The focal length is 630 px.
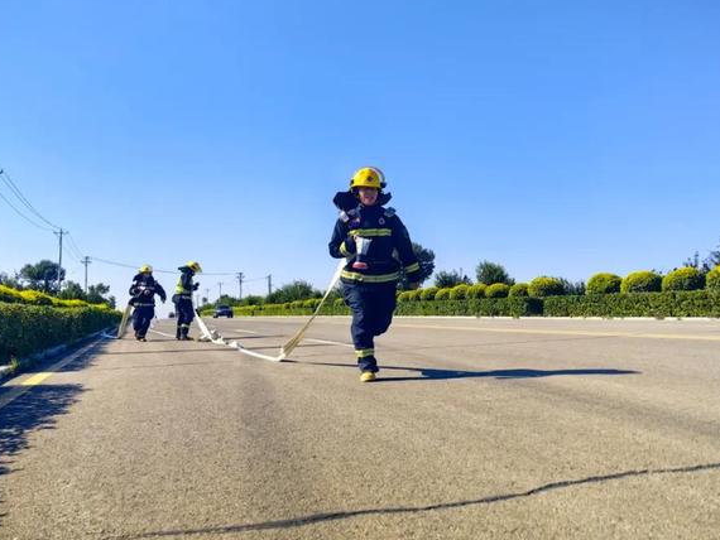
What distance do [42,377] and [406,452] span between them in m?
6.43

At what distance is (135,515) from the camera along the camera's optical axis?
270 cm

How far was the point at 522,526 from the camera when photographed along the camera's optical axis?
242cm

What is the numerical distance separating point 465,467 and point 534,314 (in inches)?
1178

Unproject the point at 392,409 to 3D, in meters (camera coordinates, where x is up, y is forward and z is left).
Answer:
(-1.07, 4.91, -0.25)

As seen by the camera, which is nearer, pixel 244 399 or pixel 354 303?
pixel 244 399

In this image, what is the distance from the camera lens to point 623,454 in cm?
332

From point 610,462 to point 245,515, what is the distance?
180 centimetres

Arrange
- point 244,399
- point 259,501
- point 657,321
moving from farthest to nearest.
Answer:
point 657,321 > point 244,399 > point 259,501

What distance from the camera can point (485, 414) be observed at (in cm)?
455

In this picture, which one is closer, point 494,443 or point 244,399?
point 494,443

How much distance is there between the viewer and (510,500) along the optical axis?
2.71m

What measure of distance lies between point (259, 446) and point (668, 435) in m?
2.41

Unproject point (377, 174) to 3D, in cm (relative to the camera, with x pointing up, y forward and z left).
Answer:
(109, 720, -20)

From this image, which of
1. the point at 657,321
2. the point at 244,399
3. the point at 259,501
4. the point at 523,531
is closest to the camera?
the point at 523,531

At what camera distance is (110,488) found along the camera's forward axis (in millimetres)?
3089

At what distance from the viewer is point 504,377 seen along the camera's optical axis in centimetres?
645

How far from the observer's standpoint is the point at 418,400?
17.3 feet

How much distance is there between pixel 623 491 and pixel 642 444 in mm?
885

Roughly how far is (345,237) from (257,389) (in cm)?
197

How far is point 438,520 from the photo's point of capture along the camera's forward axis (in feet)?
8.23

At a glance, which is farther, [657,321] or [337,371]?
[657,321]

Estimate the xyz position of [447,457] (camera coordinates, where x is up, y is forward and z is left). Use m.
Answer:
(-1.00, 3.42, -0.47)
